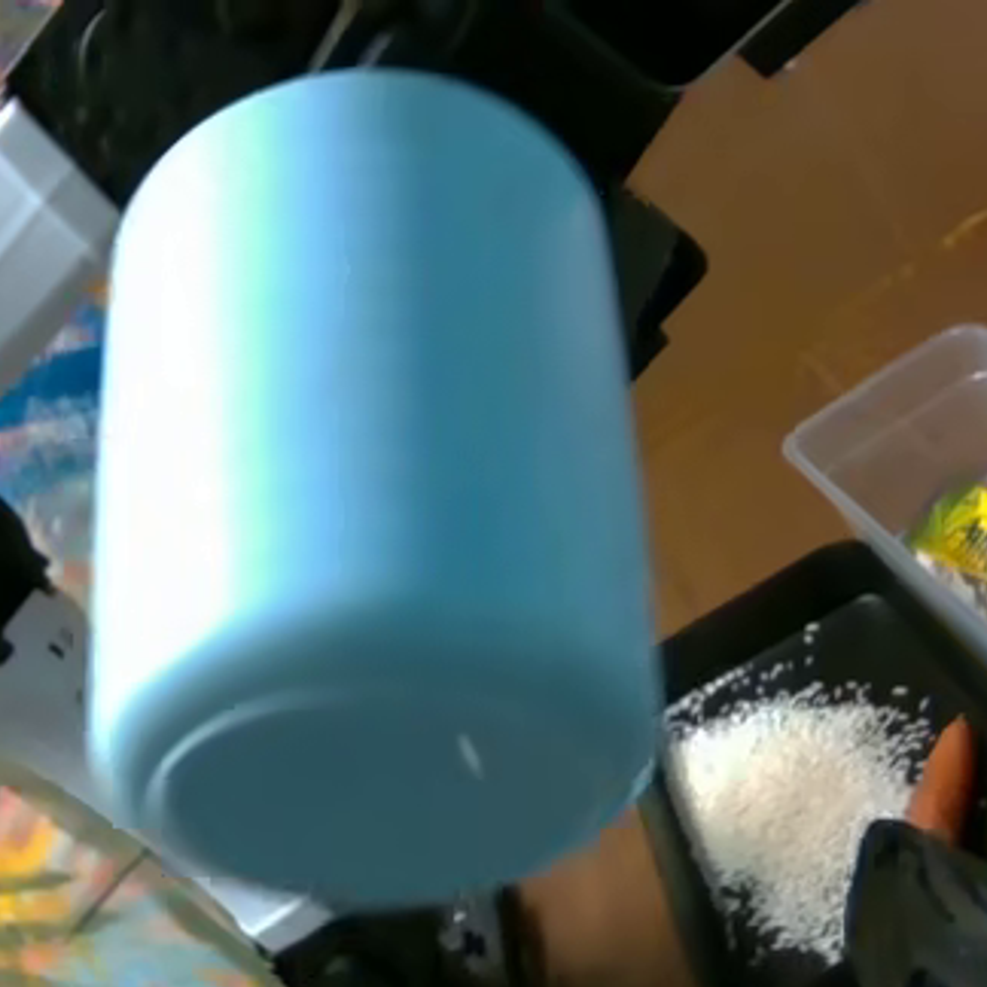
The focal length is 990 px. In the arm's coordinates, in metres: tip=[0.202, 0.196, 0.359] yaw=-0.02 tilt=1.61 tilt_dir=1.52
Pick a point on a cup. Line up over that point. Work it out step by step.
Cup: pixel (373, 488)
Where the gripper would land: (345, 906)
Offset right in the image ≈ 0.027 m
Offset up in the image ≈ 0.010 m
Image right, in the arm's axes = (cos(yaw), sin(yaw)) = (cos(-0.02), sin(-0.02)) = (1.000, -0.020)
Image up, in the arm's axes = (-sin(yaw), cos(yaw)) = (0.020, 1.000)
Move = offset right × image right + offset up × image up = 0.027 × (1.000, -0.020) + 0.010 × (0.020, 1.000) = (0.027, 0.009) m
New position = tip + move = (0.202, 0.196) + (0.027, 0.009) = (0.229, 0.205) m
Distance to move = √(0.027² + 0.009²) = 0.028 m
Lined up to begin with (within 0.02 m)? 0.028 ≥ 0.02, so no
